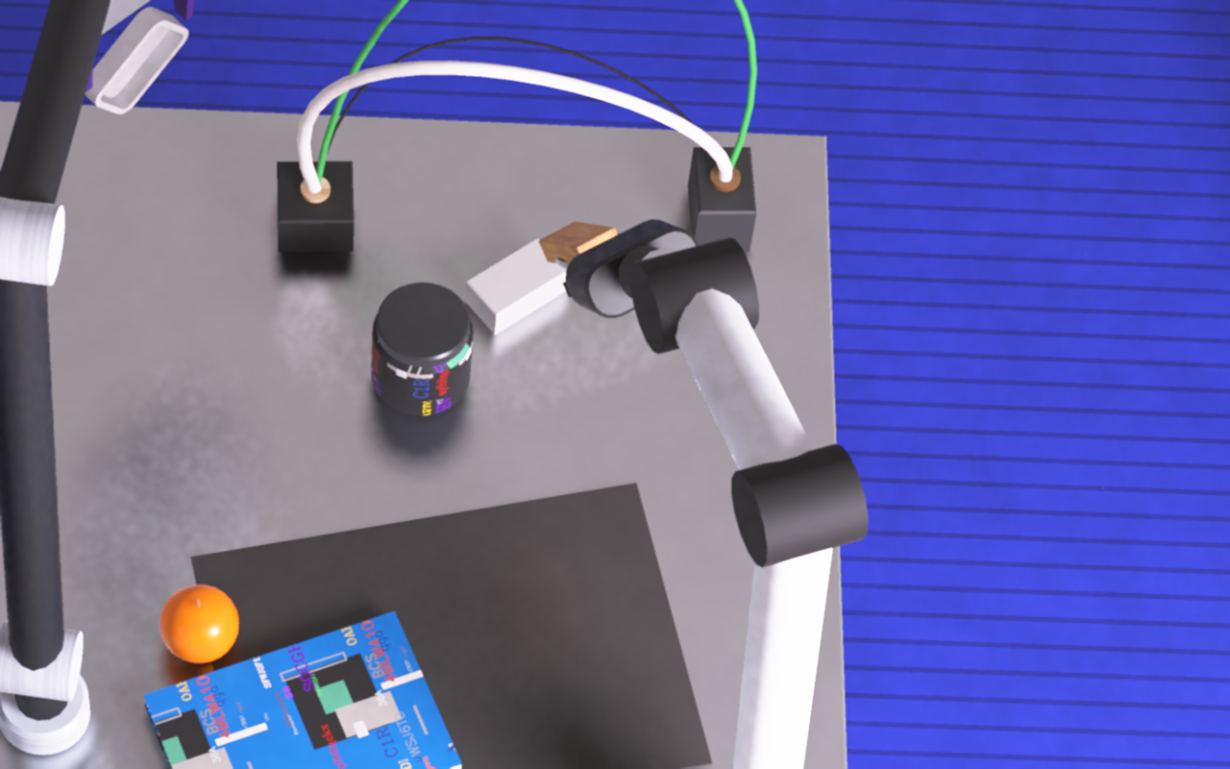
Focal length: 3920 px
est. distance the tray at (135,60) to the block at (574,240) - 0.42 metres.
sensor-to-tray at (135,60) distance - 3.33 metres.
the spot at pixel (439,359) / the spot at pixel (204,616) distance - 0.31 metres.
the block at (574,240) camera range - 3.22 metres.
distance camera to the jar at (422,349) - 3.43 metres.
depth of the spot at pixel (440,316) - 3.45 metres.
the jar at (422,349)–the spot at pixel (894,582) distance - 1.15 metres.
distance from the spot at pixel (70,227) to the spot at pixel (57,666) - 0.53 metres.
